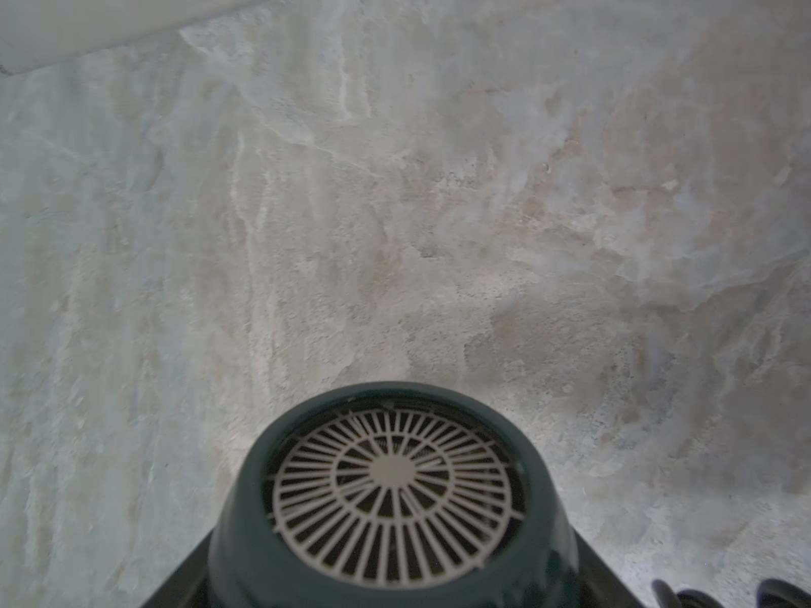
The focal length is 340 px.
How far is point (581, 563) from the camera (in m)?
0.07
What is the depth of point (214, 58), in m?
0.25
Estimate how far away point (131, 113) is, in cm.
25.6
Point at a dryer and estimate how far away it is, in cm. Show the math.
Pixel: (390, 494)
Edges: (228, 495), (557, 495)
Size in pixels = 557 - 228 = 329 px
Real size ≈ 6.6 cm
Distance = focal length × real size / size in pixels = 340 × 6.6 / 329 = 6.8 cm
